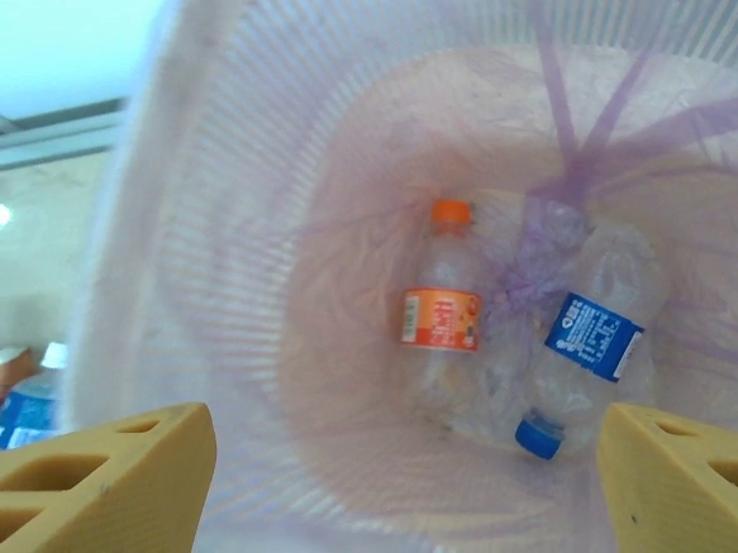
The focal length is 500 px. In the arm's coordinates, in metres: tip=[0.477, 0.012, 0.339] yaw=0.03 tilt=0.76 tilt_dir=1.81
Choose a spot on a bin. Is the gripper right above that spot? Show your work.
Bin: pixel (253, 199)
Spot straight below the gripper: (487, 397)
Offset right in the image ≈ -0.081 m
Offset up in the image ≈ 0.082 m
Image right, in the arm's axes = (cos(yaw), sin(yaw)) = (cos(0.03), sin(0.03)) = (1.000, 0.030)
Image up, in the arm's axes = (-sin(yaw), cos(yaw)) = (-0.030, 1.000)
Move = offset right × image right + offset up × image up = -0.081 × (1.000, 0.030) + 0.082 × (-0.030, 1.000) = (-0.083, 0.080) m
New position = tip + move = (0.477, 0.012) + (-0.083, 0.080) = (0.394, 0.092) m
Distance to move = √((-0.083)² + 0.080²) = 0.115 m
Lined up (within 0.02 m)? 0.115 ≥ 0.02, so no
